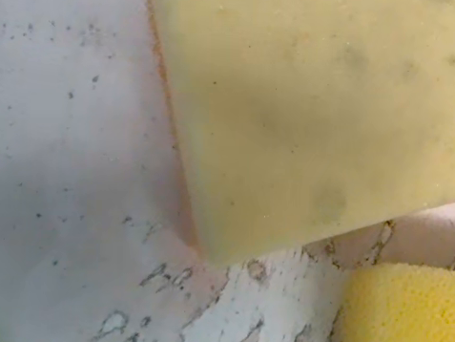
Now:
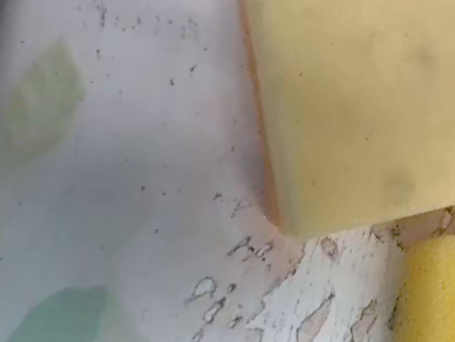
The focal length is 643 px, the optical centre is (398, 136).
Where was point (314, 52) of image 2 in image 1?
[230, 57]
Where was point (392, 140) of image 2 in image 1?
[320, 152]
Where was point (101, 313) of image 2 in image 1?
out of view
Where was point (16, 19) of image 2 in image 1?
out of view
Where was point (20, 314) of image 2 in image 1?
out of view
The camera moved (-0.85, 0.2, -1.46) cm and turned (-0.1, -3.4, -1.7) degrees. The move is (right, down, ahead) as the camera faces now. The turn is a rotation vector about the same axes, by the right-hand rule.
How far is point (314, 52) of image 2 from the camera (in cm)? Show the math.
In image 1: (230, 57)
Lens distortion: small, but non-square pixels can throw off triangulation
Depth ≈ 17.4 cm
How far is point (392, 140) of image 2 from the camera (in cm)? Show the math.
In image 1: (320, 152)
Lens distortion: small
With the camera's turn undone = (320, 152) rotated by (0.1, 3.4, 1.7) degrees = (358, 149)
Disparity in x = 358 − 392 = -34 px
Pixels from centre = 358 − 398 = -40 px
Depth = (focal length × move right − pixels from centre × move ahead) / disparity = (643 × (-0.85) − (-40) × (-1.46)) / (-34) = (-546.55 − 58.4) / (-34) = -604.95 / (-34) = 17.8 cm
